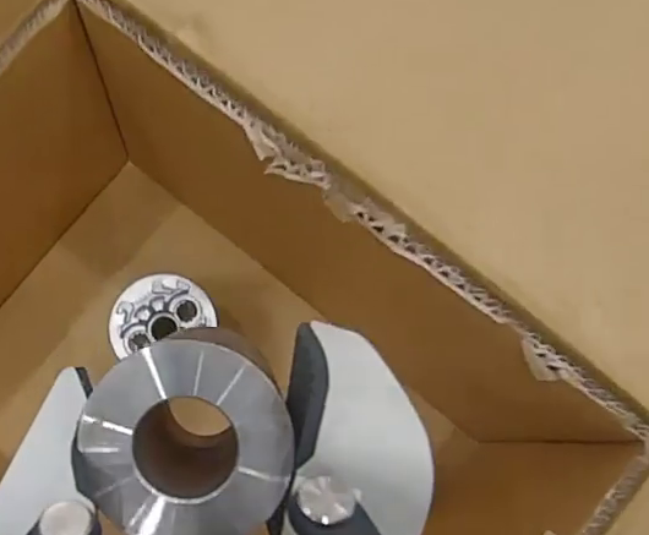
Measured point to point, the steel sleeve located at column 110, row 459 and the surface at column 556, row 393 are 20.9 centimetres apart.
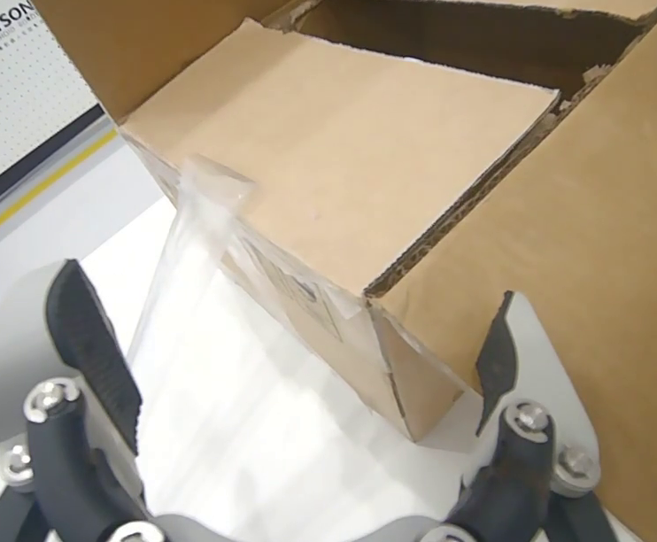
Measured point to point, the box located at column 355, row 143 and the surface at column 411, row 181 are 3.8 centimetres apart.
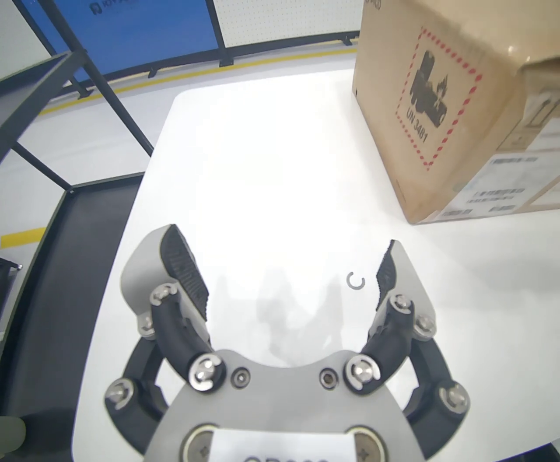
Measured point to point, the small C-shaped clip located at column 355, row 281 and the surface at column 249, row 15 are 237.3 centimetres apart.
